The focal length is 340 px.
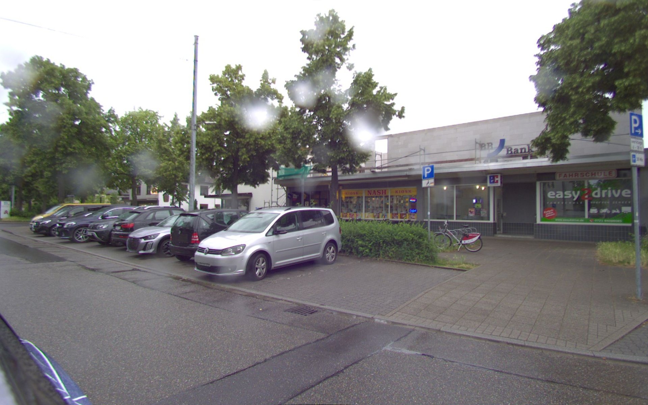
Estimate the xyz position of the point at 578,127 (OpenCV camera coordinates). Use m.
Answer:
(7.73, -2.14, 10.04)

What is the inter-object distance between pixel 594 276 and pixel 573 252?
5084mm

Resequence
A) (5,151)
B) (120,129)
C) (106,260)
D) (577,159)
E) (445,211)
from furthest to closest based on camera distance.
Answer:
(120,129), (5,151), (445,211), (577,159), (106,260)

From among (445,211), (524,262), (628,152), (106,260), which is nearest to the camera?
(524,262)

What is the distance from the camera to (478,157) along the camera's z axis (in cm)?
1859

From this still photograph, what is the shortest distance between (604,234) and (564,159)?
5474 millimetres

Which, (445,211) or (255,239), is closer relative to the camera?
(255,239)

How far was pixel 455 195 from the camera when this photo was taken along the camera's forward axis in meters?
19.7

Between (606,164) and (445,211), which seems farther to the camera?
(445,211)

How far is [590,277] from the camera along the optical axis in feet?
25.2

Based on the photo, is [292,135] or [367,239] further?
[292,135]

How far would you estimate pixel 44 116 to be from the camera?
2607cm

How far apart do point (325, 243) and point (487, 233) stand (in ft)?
42.2

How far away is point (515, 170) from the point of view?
666 inches

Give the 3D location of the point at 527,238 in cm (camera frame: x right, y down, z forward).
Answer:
(1069, 185, 1727)

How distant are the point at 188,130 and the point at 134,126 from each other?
52.3 ft

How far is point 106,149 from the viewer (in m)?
29.1

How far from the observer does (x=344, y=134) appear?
1640 cm

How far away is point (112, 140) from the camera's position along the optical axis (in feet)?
94.7

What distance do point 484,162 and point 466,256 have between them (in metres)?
9.28

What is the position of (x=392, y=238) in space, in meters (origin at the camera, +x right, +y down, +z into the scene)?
(2.28, 1.13, 10.43)

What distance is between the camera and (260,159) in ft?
78.5

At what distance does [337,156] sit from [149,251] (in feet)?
29.0
